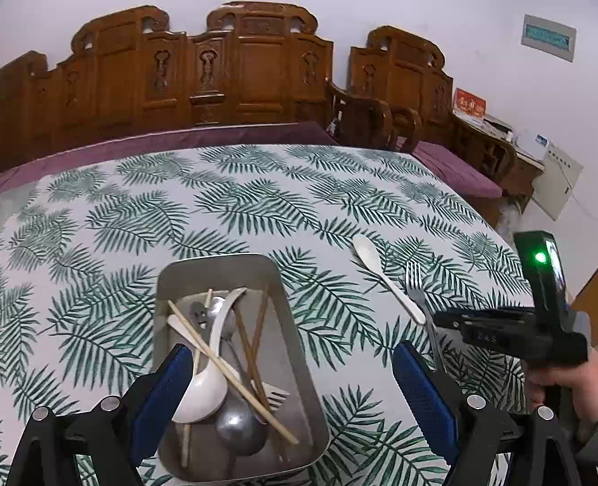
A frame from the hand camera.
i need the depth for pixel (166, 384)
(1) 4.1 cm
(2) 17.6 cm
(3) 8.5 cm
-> 3
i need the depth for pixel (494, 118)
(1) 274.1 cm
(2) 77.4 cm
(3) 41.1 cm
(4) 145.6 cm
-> 4
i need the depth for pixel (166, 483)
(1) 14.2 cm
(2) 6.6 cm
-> 1
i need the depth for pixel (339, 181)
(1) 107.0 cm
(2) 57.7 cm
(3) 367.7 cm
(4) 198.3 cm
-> 2
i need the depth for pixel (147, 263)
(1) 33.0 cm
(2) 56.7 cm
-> 1
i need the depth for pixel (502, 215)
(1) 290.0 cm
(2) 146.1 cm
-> 2
